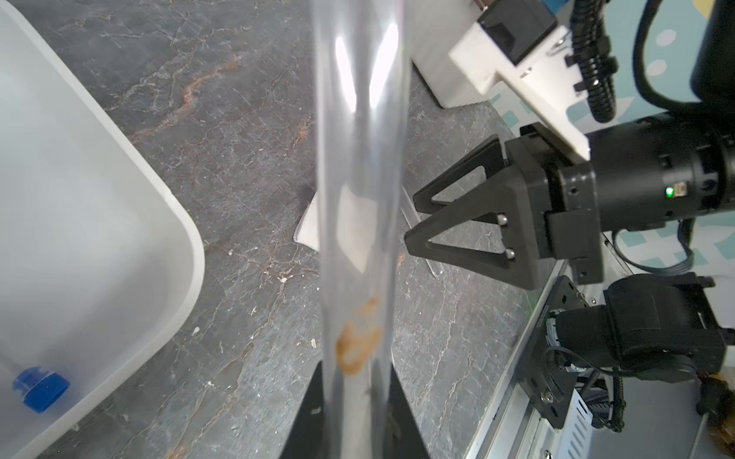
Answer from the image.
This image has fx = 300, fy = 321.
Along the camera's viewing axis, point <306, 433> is 68 mm out.
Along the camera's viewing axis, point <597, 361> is 350 mm out.
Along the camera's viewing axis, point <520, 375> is 348 mm out.
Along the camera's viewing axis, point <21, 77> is 185 mm out.
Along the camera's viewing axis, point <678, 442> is 453 mm out.
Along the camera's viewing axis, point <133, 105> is 233 mm out.
